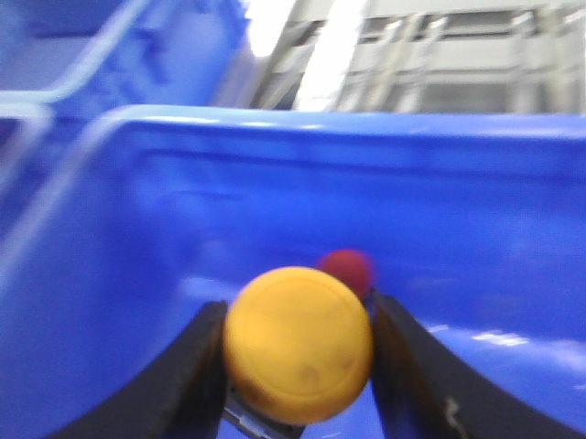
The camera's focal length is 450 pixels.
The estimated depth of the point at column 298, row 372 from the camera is 9.4 cm.
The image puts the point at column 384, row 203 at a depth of 27.4 cm.
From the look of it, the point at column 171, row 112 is 28.6 cm from the camera.
